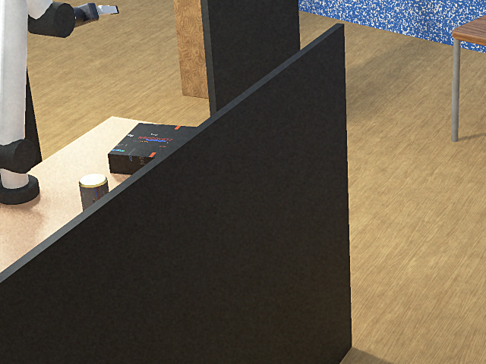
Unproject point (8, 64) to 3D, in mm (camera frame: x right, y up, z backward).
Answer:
(-559, 280, -2541)

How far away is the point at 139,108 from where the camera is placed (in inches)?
188.82

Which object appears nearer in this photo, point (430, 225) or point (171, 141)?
point (171, 141)

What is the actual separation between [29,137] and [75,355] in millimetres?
1545

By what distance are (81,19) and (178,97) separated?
218.8 centimetres

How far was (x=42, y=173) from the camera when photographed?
9.119 ft

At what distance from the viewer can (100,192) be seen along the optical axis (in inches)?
95.53

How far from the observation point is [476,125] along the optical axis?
4.381m

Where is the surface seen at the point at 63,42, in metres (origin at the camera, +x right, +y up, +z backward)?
(-0.965, 0.753, -5.719)

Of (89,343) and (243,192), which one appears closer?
(89,343)

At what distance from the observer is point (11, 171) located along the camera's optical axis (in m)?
2.606

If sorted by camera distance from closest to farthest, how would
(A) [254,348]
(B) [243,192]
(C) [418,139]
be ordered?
(B) [243,192], (A) [254,348], (C) [418,139]

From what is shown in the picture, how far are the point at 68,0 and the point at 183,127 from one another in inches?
150.13

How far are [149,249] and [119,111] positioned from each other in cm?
285.7

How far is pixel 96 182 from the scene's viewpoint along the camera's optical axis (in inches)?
95.54

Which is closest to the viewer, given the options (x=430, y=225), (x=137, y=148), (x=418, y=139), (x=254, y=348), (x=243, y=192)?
(x=243, y=192)

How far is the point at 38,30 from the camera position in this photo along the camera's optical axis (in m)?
2.579

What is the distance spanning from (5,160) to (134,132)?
0.397 meters

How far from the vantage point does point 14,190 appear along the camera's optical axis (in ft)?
8.582

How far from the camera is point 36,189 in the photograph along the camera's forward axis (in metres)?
2.643

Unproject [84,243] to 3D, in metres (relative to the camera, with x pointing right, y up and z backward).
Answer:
(-0.267, -0.104, -1.793)

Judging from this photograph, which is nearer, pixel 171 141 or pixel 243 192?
pixel 243 192

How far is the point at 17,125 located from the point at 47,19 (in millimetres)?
266
